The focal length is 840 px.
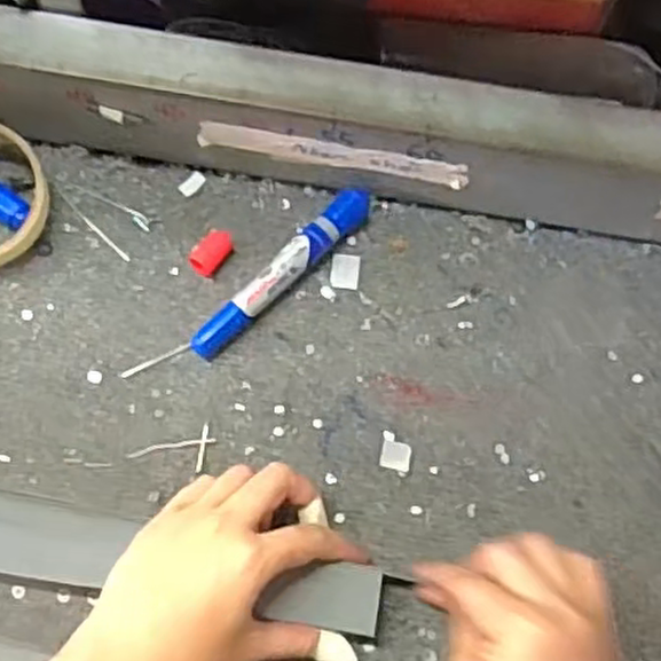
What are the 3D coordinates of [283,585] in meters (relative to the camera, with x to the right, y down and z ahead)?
(-0.024, 0.131, 0.430)

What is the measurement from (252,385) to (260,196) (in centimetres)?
12.3

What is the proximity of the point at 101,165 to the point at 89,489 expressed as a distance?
20.2cm

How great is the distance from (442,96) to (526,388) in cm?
17.4

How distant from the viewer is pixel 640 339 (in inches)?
20.13

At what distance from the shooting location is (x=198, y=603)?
38.1cm

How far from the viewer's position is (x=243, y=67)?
17.68 inches

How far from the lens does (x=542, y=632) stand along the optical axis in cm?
38.2

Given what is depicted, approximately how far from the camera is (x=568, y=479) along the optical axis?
1.585ft

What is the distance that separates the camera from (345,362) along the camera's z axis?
0.493 metres

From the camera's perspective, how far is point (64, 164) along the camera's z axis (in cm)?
51.6

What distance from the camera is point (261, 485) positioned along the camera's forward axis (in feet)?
1.394

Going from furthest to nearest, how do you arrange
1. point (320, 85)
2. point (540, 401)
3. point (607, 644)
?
point (540, 401) > point (320, 85) > point (607, 644)

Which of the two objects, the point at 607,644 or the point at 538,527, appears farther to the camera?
the point at 538,527

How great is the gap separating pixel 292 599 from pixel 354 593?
0.032 metres

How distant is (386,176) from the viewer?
20.20 inches

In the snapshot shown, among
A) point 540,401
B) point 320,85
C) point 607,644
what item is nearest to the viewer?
point 607,644

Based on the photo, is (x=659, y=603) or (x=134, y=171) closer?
(x=659, y=603)

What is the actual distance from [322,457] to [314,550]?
65 millimetres

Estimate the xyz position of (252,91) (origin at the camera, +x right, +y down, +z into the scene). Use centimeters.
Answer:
(-4.2, -12.9, 44.8)

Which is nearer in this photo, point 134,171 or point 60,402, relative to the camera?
point 60,402

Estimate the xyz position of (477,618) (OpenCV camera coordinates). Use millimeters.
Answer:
(69, 136, 402)

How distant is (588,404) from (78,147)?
1.146 feet
